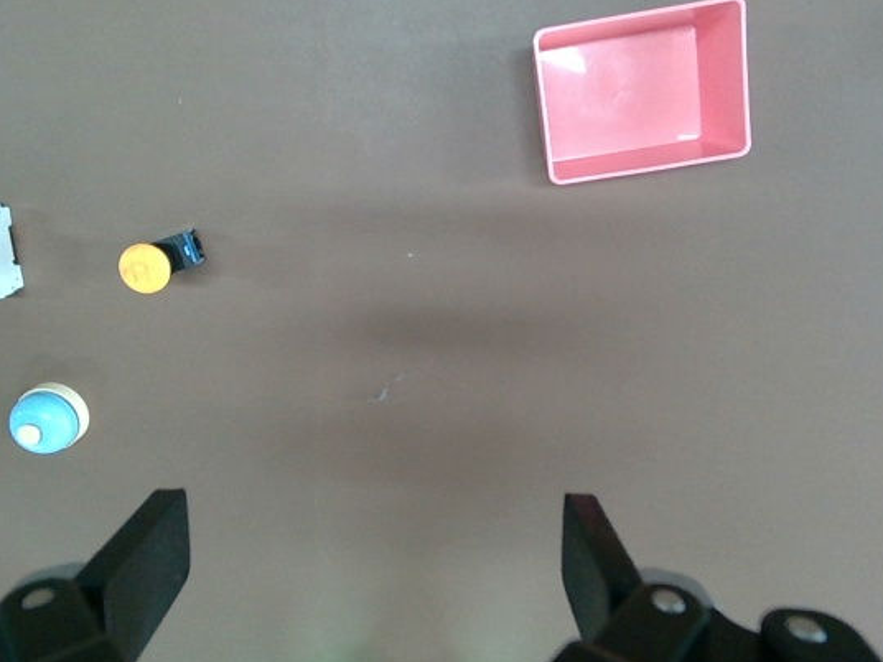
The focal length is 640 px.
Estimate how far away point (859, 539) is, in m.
0.606
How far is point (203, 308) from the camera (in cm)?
57.1
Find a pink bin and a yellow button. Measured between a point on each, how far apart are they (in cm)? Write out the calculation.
Pink bin: at (644, 93), depth ≈ 51.0 cm
Yellow button: at (144, 262), depth ≈ 48.2 cm
Gap across the image ≈ 41.3 cm
Depth gap = 51.0 − 48.2 = 2.8 cm
Distance = √(gap across the image² + depth gap²) = √(41.3² + 2.8²) = 41.4 cm
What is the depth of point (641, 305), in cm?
55.5
